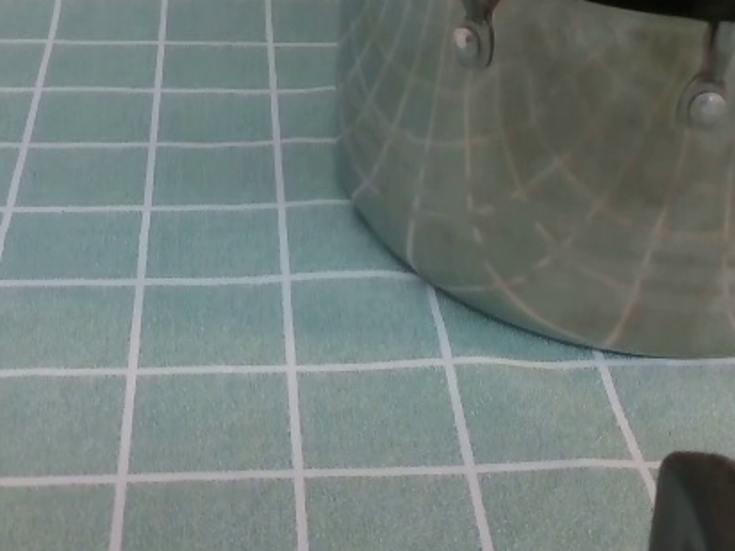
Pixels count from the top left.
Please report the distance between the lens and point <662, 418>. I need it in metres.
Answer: 0.332 metres
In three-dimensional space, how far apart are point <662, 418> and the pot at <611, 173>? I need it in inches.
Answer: 3.2 inches
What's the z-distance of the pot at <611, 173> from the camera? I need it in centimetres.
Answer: 30.1 centimetres
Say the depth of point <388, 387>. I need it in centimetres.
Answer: 33.2 centimetres
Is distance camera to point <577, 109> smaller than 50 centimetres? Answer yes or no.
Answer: yes
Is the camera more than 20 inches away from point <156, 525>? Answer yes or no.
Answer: no
